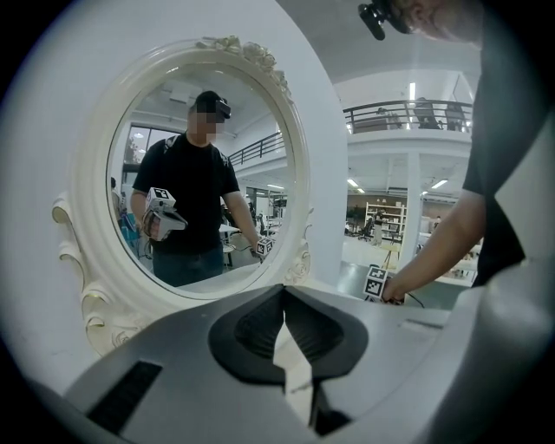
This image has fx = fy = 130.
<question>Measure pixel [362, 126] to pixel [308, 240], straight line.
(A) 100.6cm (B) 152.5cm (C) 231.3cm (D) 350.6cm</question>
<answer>(D) 350.6cm</answer>
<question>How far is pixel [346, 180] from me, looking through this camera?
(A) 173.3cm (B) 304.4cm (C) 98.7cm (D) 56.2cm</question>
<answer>(C) 98.7cm</answer>
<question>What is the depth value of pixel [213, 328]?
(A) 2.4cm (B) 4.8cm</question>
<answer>(B) 4.8cm</answer>
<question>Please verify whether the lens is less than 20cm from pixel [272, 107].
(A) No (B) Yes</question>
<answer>(A) No</answer>
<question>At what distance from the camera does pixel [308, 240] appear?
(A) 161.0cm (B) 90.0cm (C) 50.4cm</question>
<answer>(C) 50.4cm</answer>
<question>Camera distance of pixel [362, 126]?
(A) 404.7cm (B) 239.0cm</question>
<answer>(B) 239.0cm</answer>
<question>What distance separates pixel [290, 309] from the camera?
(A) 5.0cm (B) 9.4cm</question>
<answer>(B) 9.4cm</answer>
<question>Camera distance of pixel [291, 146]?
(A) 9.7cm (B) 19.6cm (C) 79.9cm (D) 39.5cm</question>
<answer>(D) 39.5cm</answer>
